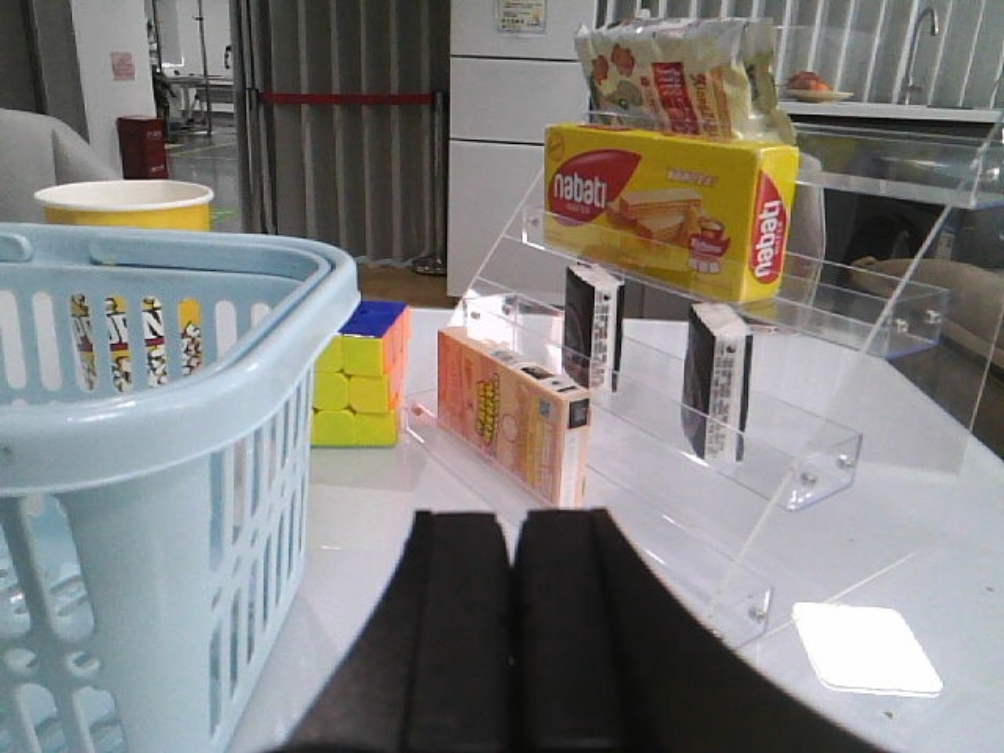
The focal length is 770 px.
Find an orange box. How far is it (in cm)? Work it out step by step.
Location: (681, 210)
Opposite edges: (659, 276), (673, 137)
Apparent span = √((673 − 659)² + (276 − 137)²) = 140 px
Real span ≈ 8.7 cm
Distance = focal length × real span ÷ apparent span = 770 × 8.7 ÷ 140 = 47.8 cm
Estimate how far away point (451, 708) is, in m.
0.074
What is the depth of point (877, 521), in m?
0.515
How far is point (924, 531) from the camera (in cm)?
50.7
